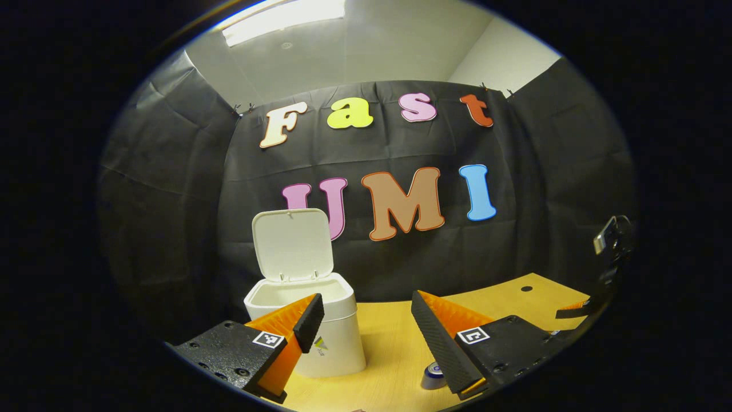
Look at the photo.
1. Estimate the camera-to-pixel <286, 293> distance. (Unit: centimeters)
~38 cm
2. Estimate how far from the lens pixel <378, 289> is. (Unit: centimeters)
~71 cm
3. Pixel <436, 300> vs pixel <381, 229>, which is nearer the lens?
Pixel <436, 300>
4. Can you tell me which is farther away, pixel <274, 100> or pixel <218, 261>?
Pixel <274, 100>
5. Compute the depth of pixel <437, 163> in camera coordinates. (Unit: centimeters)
~72 cm
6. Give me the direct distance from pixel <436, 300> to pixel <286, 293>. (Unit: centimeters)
~41 cm
